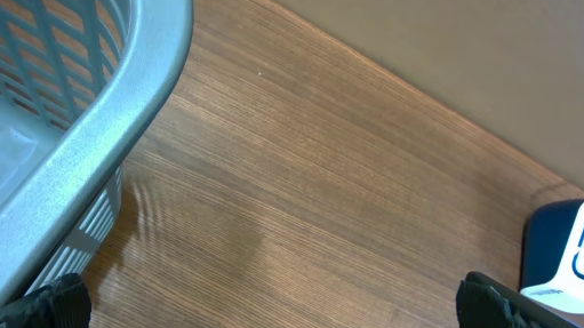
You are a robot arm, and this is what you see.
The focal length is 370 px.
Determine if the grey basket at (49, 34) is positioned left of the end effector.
yes
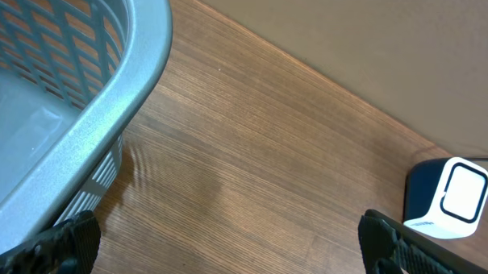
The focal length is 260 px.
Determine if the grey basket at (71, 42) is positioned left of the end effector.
yes
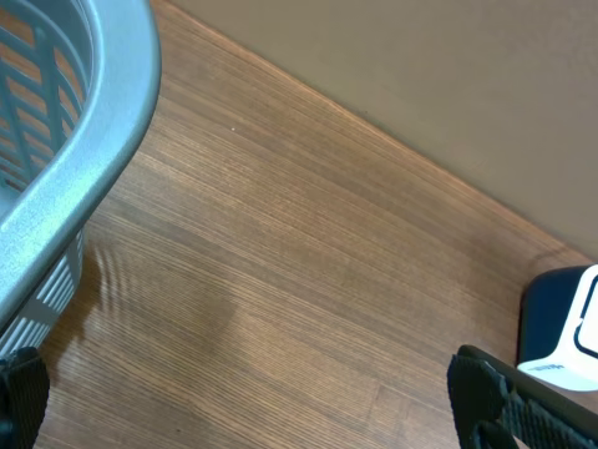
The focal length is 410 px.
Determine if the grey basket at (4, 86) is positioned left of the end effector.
yes
